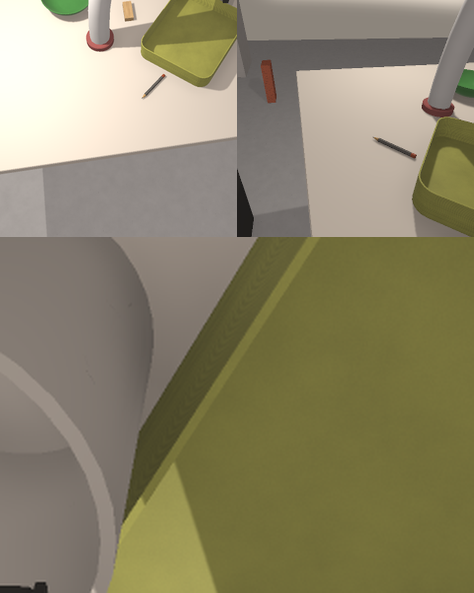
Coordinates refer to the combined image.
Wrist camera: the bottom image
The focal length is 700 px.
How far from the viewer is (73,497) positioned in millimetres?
205

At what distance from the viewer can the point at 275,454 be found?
248 mm

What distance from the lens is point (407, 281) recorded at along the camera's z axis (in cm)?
22.3

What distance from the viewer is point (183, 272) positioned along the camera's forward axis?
22.2 centimetres

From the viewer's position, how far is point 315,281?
22.2 cm

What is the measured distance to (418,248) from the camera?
219 millimetres

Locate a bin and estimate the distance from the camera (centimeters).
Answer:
(445, 475), 25.5 centimeters

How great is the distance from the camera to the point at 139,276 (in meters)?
0.222

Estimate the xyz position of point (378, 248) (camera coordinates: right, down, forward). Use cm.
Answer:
(4.3, -5.0, 21.9)

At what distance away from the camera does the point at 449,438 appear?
0.248 m
